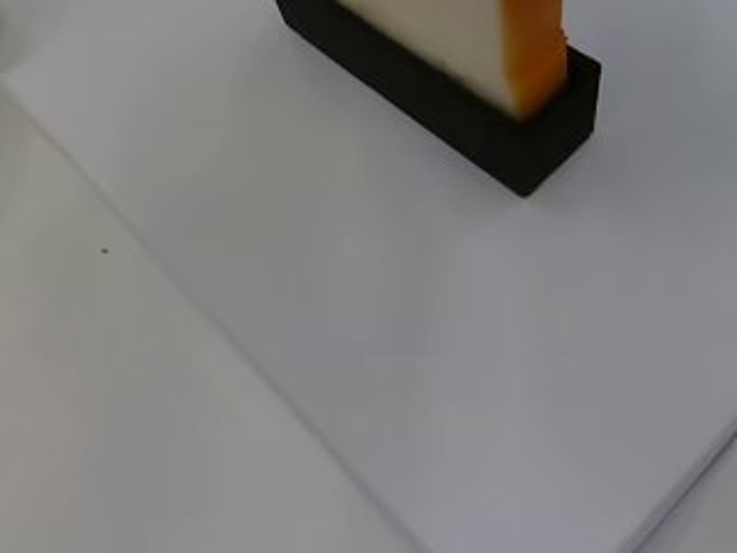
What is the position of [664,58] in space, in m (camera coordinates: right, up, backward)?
(0.141, 0.105, -0.339)

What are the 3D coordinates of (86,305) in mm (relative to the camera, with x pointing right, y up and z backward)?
(-145, -15, -357)

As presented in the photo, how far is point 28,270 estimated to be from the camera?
37.7 centimetres

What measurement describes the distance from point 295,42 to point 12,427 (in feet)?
0.82

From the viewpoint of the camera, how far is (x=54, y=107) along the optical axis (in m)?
0.43

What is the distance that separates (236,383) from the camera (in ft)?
1.05

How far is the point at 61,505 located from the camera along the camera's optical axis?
314mm

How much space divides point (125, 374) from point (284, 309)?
82 mm

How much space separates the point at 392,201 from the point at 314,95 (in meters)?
0.08

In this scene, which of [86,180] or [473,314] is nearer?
[473,314]

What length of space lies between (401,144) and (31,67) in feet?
0.84

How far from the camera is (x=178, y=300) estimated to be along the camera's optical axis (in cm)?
34.6

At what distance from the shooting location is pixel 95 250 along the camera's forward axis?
1.224 feet

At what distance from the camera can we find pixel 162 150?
390mm

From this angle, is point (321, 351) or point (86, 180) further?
point (86, 180)

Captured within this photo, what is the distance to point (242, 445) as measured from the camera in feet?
1.01

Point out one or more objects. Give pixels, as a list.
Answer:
- bread (461, 35)
